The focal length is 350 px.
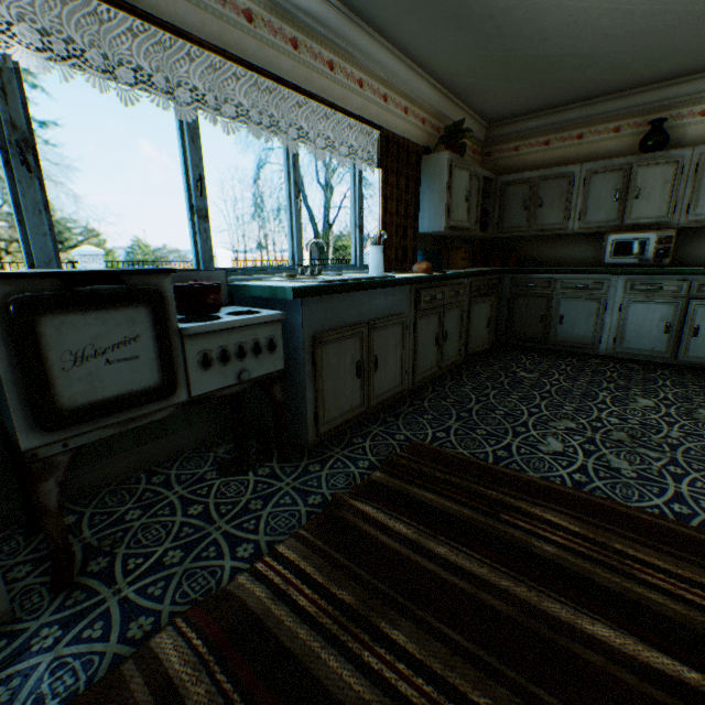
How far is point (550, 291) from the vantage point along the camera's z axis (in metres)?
4.71

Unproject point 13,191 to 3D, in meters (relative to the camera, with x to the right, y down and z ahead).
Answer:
(-1.62, -0.77, 1.69)

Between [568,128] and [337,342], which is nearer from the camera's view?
[337,342]

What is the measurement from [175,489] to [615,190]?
5.56m

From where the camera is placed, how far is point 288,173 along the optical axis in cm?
291

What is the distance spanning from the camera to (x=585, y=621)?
3.97 ft

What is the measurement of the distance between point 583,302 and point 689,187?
155 cm

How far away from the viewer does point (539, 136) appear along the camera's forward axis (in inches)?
198

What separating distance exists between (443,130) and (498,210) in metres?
1.40

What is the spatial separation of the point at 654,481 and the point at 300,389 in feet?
7.09

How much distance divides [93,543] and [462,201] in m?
4.49

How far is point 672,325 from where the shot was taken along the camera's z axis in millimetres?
4027

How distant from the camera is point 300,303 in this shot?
6.94 feet

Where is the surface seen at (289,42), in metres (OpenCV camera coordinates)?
(-0.47, -2.28, 2.59)

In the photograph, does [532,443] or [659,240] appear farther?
[659,240]

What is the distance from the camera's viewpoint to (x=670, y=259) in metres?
4.09

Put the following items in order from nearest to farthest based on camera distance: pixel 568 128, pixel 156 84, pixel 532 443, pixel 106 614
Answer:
1. pixel 106 614
2. pixel 156 84
3. pixel 532 443
4. pixel 568 128

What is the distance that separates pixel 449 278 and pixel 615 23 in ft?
8.17

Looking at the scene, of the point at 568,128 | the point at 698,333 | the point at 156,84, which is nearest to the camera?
the point at 156,84

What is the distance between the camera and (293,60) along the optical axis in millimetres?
2645

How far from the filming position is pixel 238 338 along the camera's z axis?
1.86m

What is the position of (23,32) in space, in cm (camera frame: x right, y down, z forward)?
(-151, -147, 161)

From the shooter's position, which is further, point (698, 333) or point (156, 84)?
point (698, 333)
